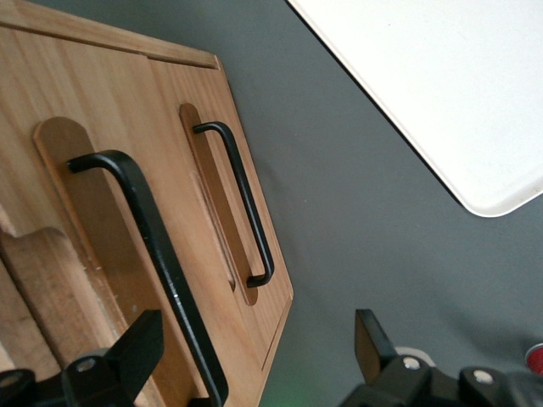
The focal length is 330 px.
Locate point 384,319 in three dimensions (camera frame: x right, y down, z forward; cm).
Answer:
(15.6, 16.6, 46.6)

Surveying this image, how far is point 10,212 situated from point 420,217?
398 millimetres

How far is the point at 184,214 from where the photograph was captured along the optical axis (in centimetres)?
25.8

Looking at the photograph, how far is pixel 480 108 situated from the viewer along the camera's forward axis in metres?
0.351

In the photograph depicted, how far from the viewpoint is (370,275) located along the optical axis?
450 millimetres

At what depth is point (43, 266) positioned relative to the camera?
5.97 inches

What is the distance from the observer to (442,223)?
1.317ft

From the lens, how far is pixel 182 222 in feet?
0.831

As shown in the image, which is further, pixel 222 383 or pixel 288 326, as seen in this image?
pixel 288 326

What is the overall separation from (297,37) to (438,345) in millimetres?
450

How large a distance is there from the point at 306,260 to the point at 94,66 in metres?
0.351

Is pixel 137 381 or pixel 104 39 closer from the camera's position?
pixel 137 381

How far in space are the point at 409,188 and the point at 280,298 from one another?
0.213m

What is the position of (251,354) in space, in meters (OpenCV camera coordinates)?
(-0.023, 0.147, 0.318)

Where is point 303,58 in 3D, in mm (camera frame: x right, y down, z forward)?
(32, -170, 379)

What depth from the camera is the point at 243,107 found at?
1.366 feet

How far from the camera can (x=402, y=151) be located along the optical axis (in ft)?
1.266

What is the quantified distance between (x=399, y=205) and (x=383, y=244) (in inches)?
2.25

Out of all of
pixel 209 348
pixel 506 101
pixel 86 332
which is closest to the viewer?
pixel 86 332

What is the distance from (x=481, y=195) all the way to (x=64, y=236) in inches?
16.09

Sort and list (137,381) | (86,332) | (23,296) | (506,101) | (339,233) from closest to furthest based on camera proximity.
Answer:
(137,381) → (23,296) → (86,332) → (506,101) → (339,233)

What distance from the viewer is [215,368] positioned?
0.190m

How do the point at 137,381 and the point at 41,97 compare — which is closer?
the point at 137,381
